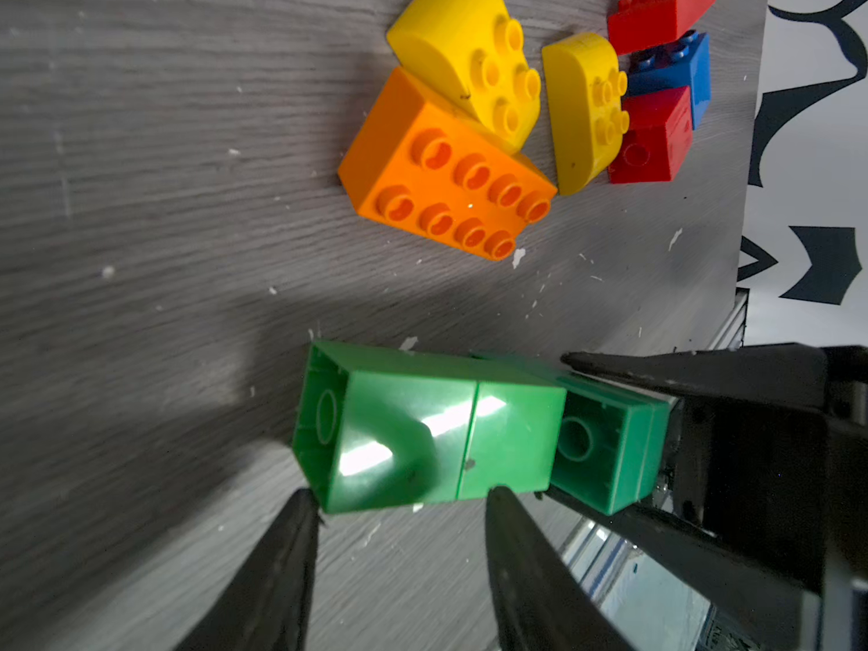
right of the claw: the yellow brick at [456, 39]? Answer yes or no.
Yes
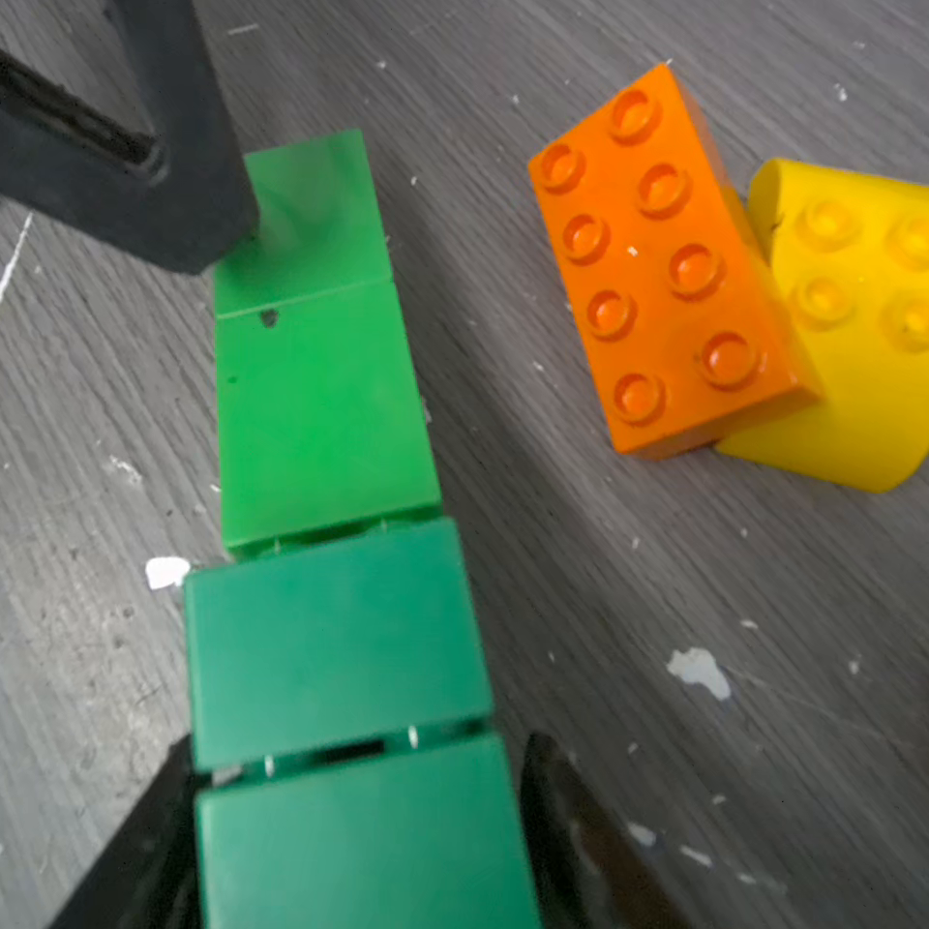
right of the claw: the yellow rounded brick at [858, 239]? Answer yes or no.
Yes
